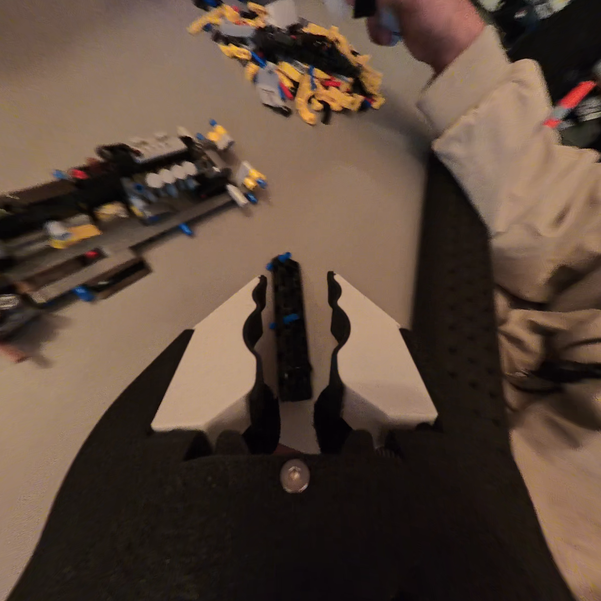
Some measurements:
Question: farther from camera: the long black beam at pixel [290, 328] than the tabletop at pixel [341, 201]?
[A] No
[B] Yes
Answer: A

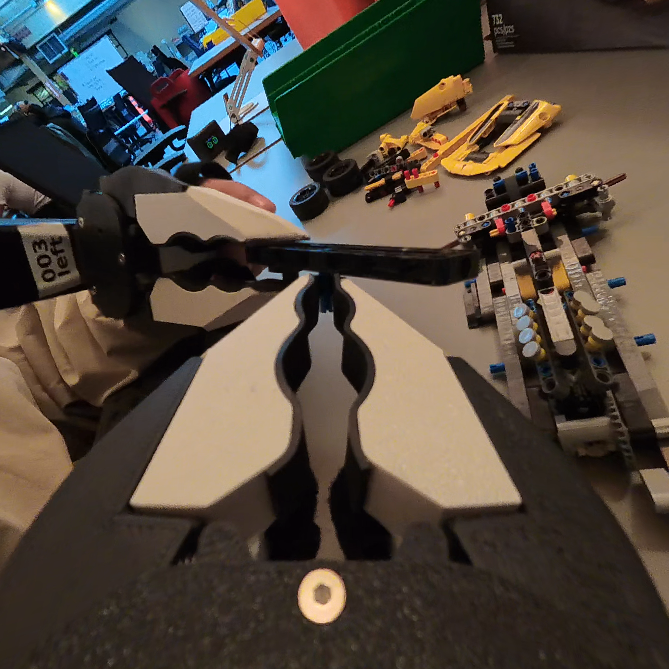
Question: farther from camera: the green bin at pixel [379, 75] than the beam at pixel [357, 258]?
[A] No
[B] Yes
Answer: B

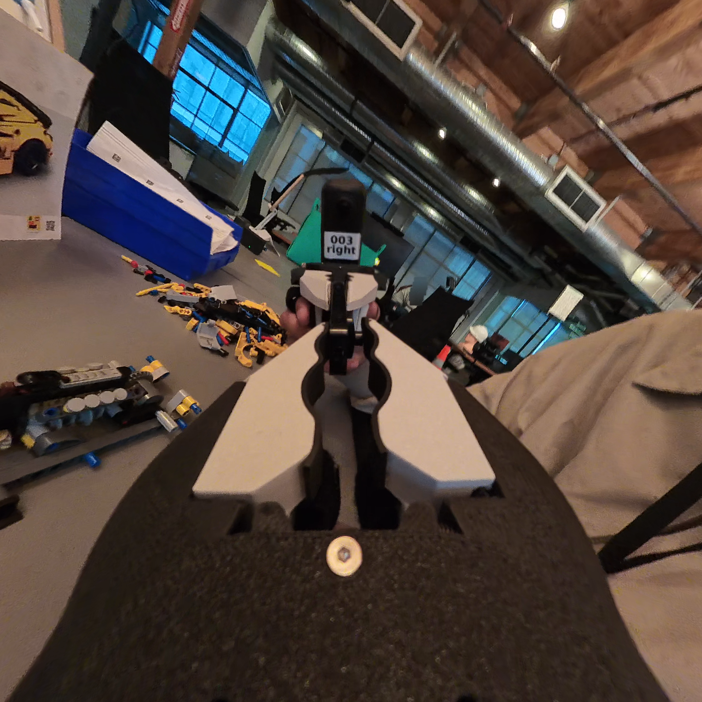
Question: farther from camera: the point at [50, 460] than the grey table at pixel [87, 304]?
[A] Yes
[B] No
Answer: B

